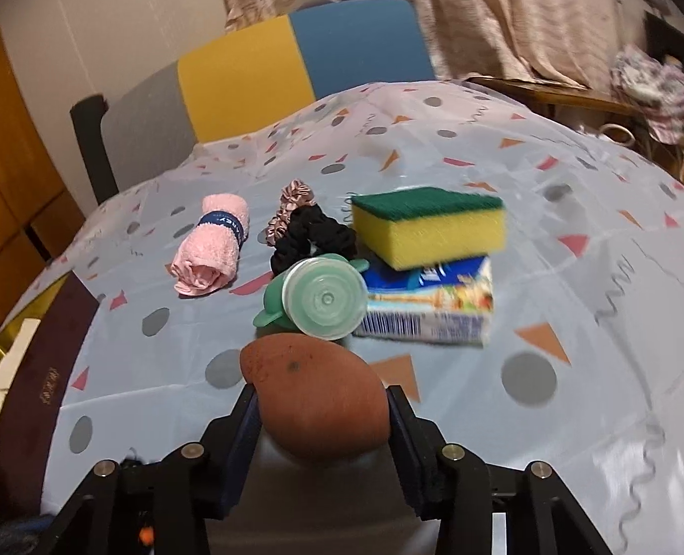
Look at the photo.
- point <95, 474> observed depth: 2 inches
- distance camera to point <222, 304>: 8 inches
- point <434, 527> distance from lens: 3 inches
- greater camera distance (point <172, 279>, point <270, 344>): Point <172, 279>
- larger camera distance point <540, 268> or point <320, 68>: Point <320, 68>
